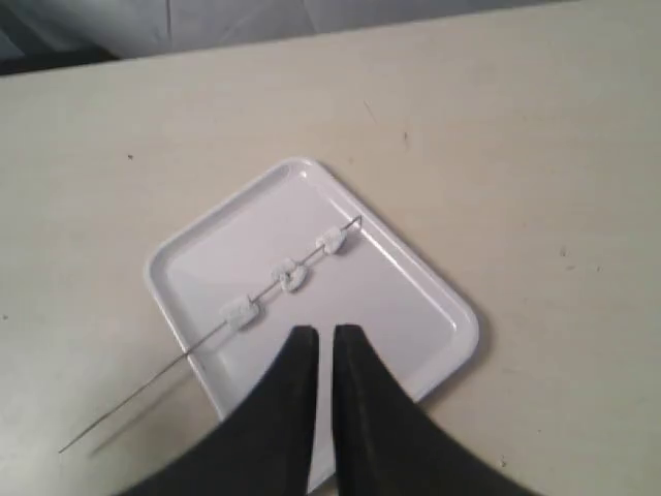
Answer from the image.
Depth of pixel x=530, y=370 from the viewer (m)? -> approximately 0.353 m
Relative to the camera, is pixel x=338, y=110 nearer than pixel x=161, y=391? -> nope
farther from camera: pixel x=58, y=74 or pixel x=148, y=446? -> pixel x=58, y=74
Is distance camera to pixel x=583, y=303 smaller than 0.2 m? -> nope
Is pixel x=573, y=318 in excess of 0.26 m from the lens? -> yep
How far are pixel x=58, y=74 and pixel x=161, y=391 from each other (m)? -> approximately 0.527 m
